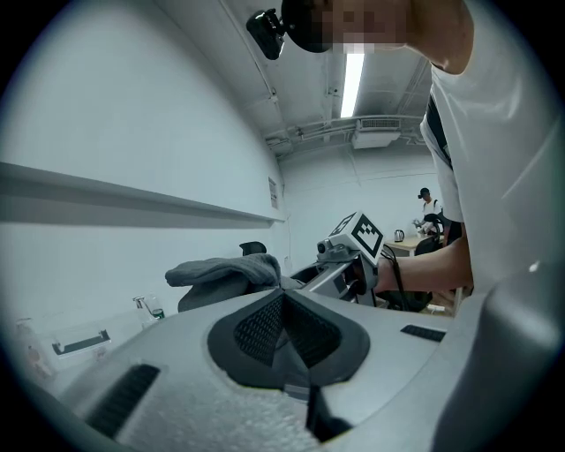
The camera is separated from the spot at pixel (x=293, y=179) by 104 inches.
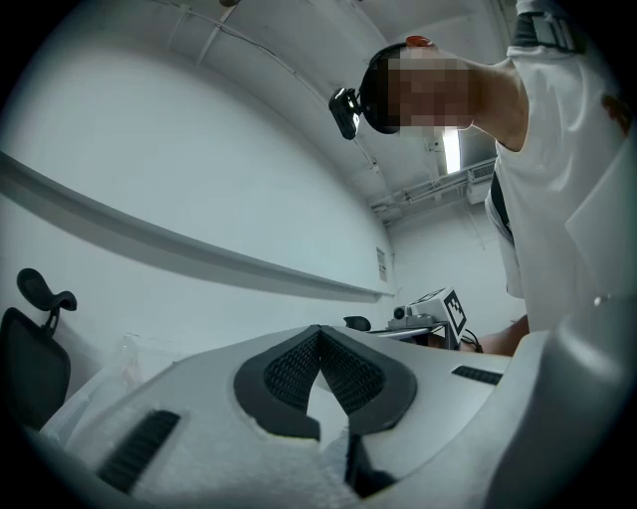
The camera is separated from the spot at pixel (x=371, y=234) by 84 inches.
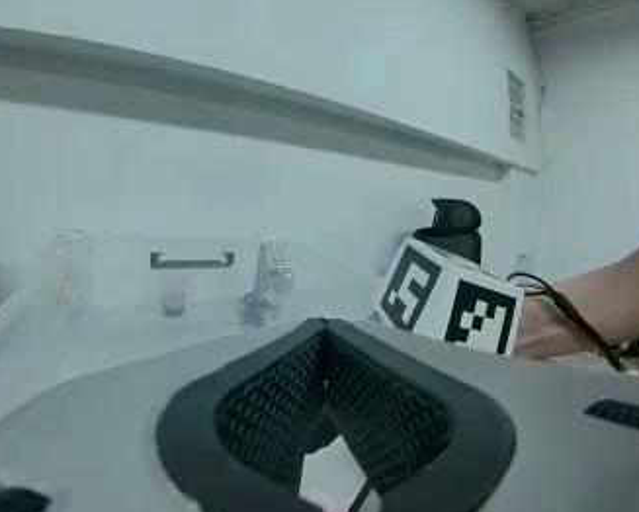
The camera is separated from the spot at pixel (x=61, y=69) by 22 inches.
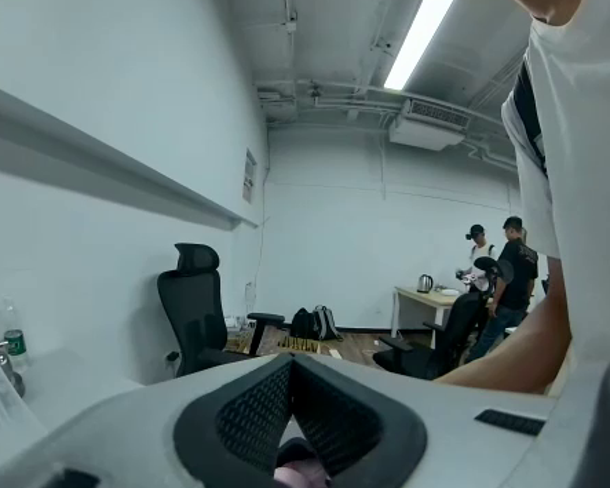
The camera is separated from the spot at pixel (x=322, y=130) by 102 inches.
